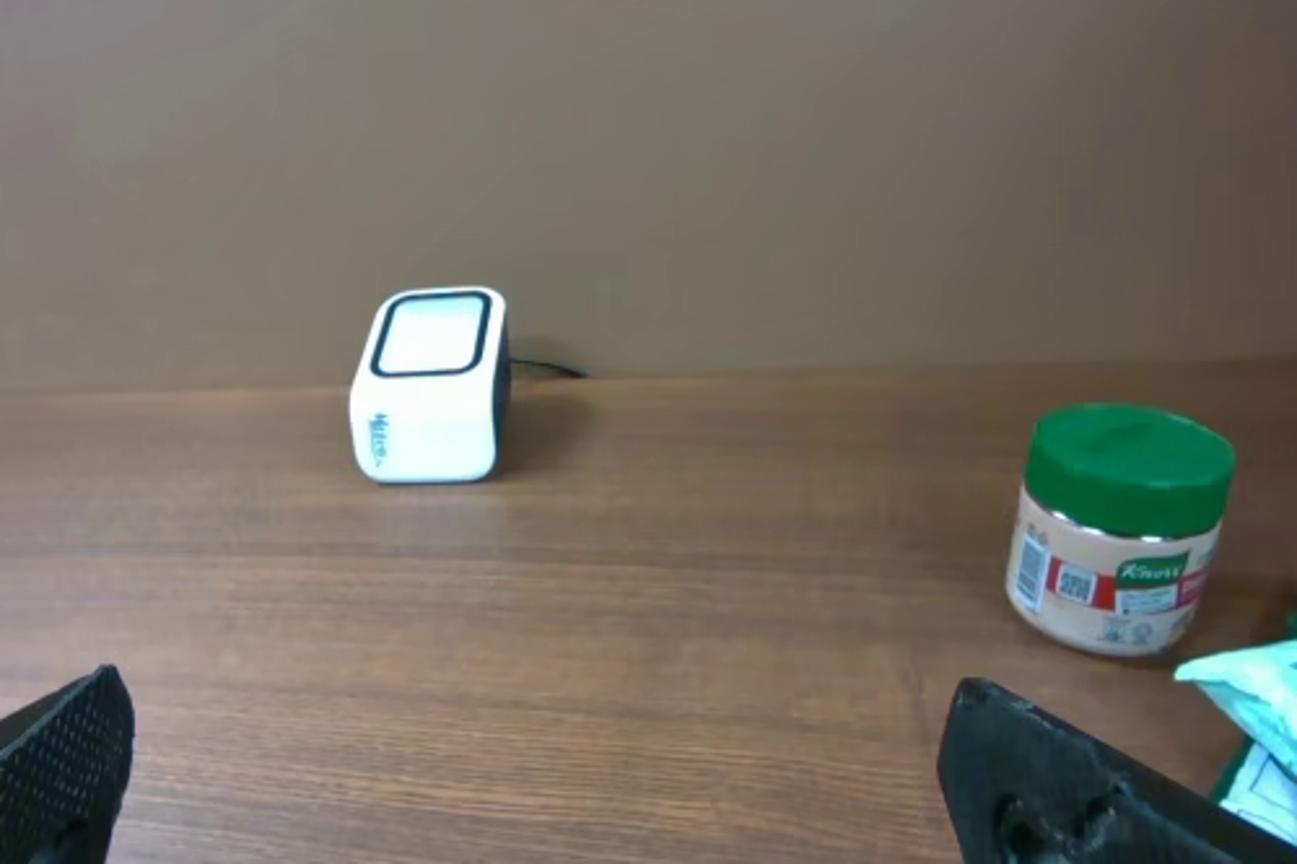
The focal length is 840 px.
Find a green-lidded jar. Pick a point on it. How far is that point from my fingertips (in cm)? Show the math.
Where the fingertips would meet: at (534, 719), depth ≈ 9.5 cm
Green-lidded jar: at (1129, 468), depth ≈ 30.7 cm
Ahead = object depth - fingertip depth = 30.7 - 9.5 = 21.2 cm
Right of the fingertips ≈ 21.9 cm
Down from the fingertips ≈ -1.4 cm
Distance = sqrt(ahead^2 + right^2 + down^2) = sqrt(21.2^2 + 21.9^2 + (-1.4)^2) = 30.5 cm
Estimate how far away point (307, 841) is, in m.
0.300
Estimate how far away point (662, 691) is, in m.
0.347
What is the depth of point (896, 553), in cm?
41.2
